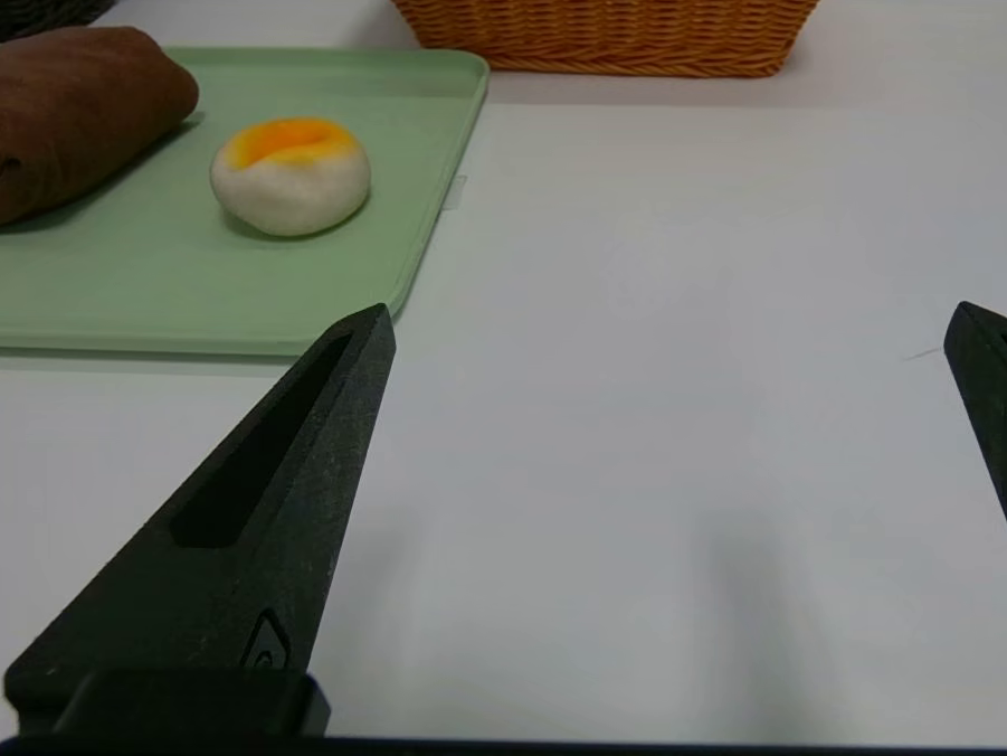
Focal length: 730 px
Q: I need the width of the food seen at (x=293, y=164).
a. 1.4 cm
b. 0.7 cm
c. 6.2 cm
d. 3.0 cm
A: c
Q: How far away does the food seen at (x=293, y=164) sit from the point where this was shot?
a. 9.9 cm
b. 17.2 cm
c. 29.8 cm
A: c
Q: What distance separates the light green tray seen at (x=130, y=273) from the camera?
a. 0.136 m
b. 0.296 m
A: b
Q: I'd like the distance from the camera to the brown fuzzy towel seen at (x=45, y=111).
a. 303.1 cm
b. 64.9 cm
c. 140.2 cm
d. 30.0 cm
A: d
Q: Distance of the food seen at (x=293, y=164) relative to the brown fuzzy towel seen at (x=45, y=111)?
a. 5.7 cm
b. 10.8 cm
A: b
